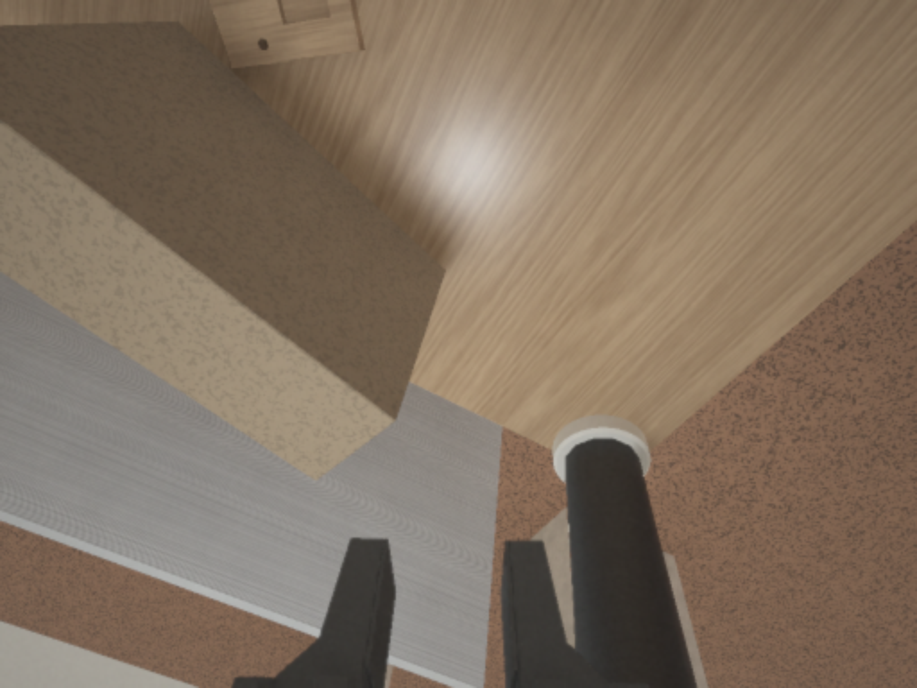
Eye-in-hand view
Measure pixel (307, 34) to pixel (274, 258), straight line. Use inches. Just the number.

6.1

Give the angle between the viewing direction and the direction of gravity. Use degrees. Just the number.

35

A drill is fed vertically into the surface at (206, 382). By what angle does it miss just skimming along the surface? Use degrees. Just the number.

90

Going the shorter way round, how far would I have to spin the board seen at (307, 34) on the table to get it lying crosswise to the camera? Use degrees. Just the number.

7

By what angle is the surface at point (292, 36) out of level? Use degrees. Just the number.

0

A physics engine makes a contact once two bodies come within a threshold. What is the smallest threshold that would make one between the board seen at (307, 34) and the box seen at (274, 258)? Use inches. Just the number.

0.2

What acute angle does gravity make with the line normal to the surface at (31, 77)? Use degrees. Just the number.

90

